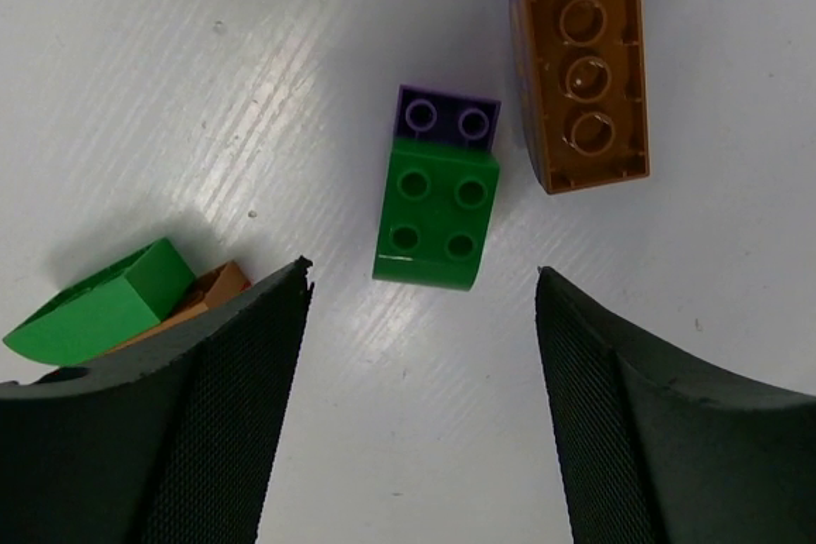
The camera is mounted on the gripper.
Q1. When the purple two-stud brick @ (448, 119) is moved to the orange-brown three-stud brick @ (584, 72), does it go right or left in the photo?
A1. Right.

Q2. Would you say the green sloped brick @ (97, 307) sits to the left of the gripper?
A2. Yes.

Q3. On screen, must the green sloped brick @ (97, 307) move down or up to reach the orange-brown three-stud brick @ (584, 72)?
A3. Up.

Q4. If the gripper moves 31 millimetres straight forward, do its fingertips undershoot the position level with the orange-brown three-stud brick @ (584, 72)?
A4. Yes.

